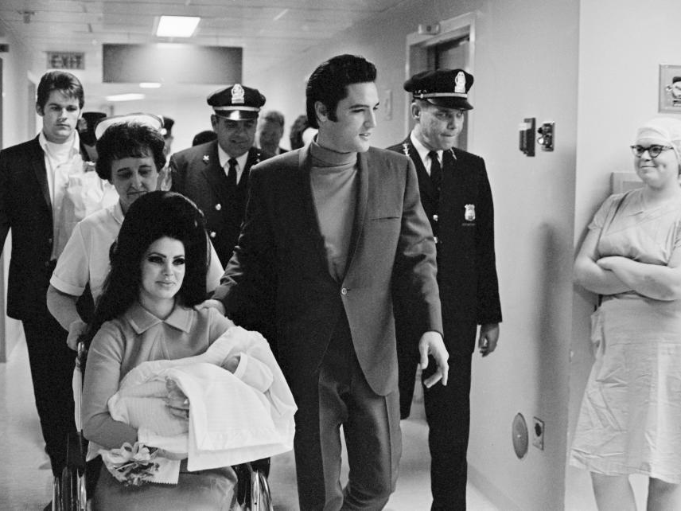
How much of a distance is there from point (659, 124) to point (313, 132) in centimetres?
456

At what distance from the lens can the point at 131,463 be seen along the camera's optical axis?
2429mm

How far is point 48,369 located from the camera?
3.93 metres

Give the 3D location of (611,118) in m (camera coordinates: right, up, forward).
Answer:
(1.02, 0.52, 3.79)

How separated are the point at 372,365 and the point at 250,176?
69 centimetres

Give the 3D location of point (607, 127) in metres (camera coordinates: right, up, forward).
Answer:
(1.01, 0.48, 3.79)

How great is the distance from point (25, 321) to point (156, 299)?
1.53m

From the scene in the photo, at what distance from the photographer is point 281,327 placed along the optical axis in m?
3.04

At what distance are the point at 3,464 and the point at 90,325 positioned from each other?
9.12 feet

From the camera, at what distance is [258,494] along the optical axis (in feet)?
7.99

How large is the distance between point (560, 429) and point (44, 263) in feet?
6.97

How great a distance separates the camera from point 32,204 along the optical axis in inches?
159

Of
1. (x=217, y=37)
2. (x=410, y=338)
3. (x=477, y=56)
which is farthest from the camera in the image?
(x=217, y=37)

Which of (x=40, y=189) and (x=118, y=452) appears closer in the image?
(x=118, y=452)

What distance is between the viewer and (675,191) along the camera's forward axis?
3.57 m

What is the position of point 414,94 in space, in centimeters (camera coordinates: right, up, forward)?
(29, 63, 392)

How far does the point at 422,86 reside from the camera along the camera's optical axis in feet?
12.7

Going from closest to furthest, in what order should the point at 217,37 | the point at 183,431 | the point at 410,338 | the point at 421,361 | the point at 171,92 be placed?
the point at 183,431
the point at 421,361
the point at 410,338
the point at 217,37
the point at 171,92

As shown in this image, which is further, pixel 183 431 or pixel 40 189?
pixel 40 189

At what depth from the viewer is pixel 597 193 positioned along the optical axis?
12.5 ft

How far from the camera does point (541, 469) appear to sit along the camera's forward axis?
4.11 metres

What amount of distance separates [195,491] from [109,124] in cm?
125

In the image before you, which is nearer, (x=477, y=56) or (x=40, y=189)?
(x=40, y=189)
